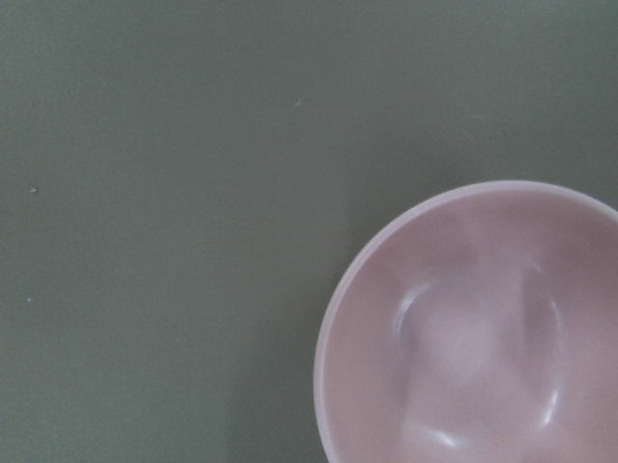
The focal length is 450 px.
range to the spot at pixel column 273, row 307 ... 204 mm
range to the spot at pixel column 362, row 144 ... 204 mm
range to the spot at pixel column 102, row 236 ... 202 mm
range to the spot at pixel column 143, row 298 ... 203 mm
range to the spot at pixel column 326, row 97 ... 203 mm
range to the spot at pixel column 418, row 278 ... 193 mm
